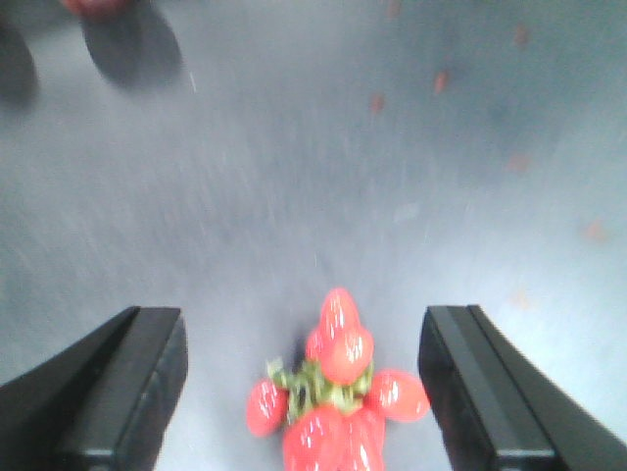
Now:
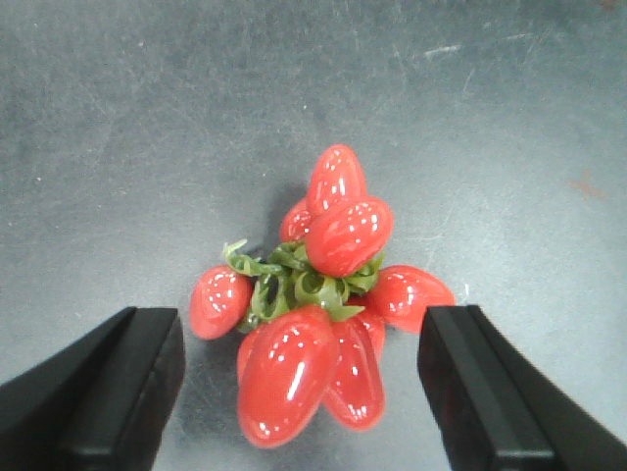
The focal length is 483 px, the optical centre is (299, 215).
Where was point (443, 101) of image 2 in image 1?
[411, 248]
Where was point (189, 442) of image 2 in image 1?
out of view
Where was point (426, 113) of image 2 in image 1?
[400, 257]
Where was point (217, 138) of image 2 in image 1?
[257, 289]
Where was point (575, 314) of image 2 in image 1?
hidden
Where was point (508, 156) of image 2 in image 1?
[462, 283]
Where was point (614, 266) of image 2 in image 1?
[551, 358]
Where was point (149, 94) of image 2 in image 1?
[210, 263]
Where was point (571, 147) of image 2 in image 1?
[507, 273]
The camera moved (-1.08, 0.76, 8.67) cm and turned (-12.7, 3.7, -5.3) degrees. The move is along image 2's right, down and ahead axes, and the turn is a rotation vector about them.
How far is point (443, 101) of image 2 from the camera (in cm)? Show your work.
Match in image 1: (411, 248)
Lens distortion: small
Without the rotation = (411, 248) rotated by (12.7, -3.7, 5.3) degrees = (381, 149)
Parallax in x = 381 − 443 = -62 px
Pixels from centre = 381 − 299 = 82 px
Depth = (focal length × move right − pixels from centre × move ahead) / parallax = (483 × (-1.08) − 82 × 8.67) / (-62) = (-521.64 − 710.94) / (-62) = -1232.58 / (-62) = 19.9 cm
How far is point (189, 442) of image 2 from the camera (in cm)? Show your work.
Match in image 1: out of view, so can't triangulate
Estimated depth ≈ 16.7 cm
